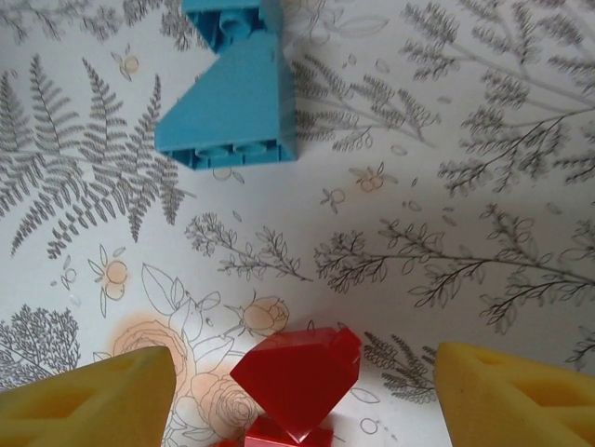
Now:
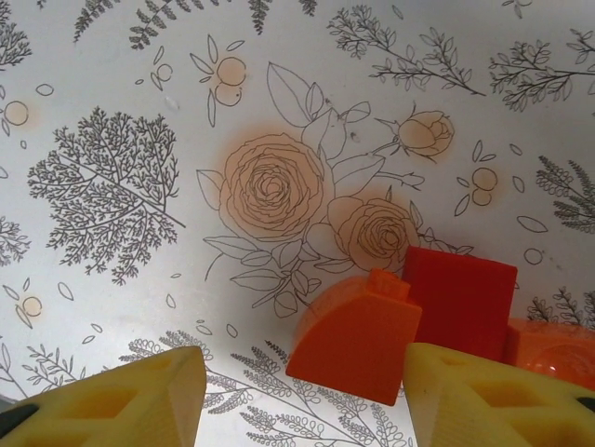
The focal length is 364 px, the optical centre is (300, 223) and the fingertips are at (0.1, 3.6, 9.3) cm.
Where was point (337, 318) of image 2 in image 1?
out of view
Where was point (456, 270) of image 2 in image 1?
out of view
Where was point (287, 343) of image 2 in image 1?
out of view
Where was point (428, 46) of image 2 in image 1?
[262, 242]
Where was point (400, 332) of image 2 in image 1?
out of view
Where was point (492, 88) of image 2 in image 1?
[318, 274]
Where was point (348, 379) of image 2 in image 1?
out of view
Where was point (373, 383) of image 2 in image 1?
out of view
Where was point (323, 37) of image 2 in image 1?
[181, 241]
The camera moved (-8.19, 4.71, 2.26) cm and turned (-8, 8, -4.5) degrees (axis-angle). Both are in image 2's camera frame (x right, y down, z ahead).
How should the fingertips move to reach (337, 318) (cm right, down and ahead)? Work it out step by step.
Match in image 1: out of view, so can't triangulate
Estimated depth ≈ 10.3 cm
Right of the camera = (x - centre x) · depth / focal length = (337 - 300) · 10.3 / 364 = 1.0 cm
Down from the camera = (y - centre y) · depth / focal length = (318 - 223) · 10.3 / 364 = 2.7 cm
From the fingertips = (right, down, depth) - fingertips = (1.0, 2.7, 10.3) - (0.1, 3.6, 9.3) = (0.9, -0.9, 1.0) cm
Between the fingers? maybe
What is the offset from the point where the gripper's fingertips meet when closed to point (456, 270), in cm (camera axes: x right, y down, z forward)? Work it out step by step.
Match in image 1: out of view, so can't triangulate
Estimated depth ≈ 11.3 cm
Right of the camera = (x - centre x) · depth / focal length = (456 - 300) · 11.3 / 364 = 4.8 cm
Down from the camera = (y - centre y) · depth / focal length = (270 - 223) · 11.3 / 364 = 1.5 cm
From the fingertips = (right, down, depth) - fingertips = (4.8, 1.5, 11.3) - (0.1, 3.6, 9.3) = (4.7, -2.1, 2.0) cm
Between the fingers? no
